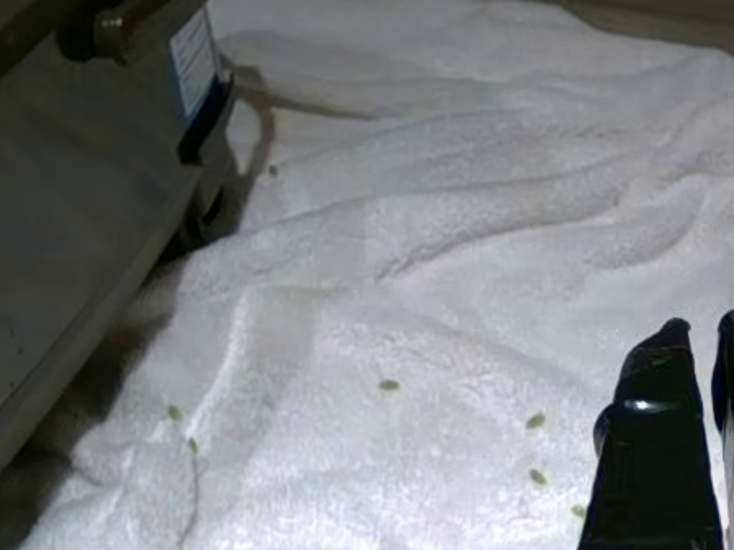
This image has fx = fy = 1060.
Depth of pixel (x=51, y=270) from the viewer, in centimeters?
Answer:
37 cm
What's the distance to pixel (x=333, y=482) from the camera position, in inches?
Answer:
15 in
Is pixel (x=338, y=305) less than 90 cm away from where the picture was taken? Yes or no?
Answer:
Yes
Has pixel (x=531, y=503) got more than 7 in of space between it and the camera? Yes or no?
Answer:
Yes
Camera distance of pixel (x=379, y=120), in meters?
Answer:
0.58 m
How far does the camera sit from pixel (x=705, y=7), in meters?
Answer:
0.65 m
